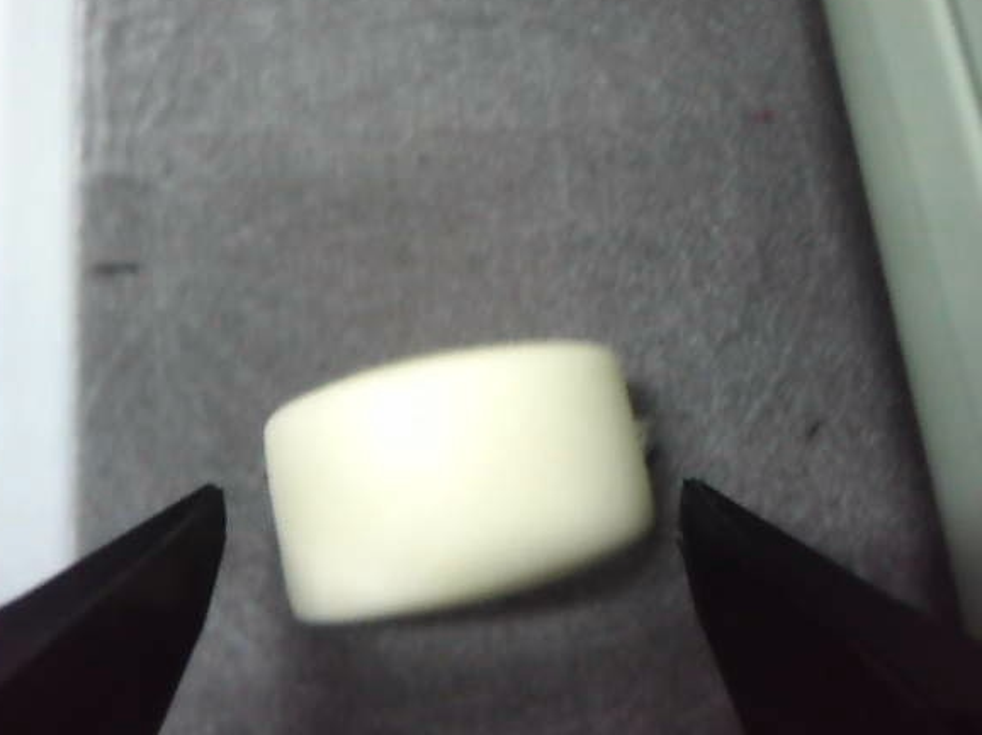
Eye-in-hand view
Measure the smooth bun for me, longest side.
6.3 centimeters
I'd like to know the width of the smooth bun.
3.8 centimeters
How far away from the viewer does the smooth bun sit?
11.4 centimeters
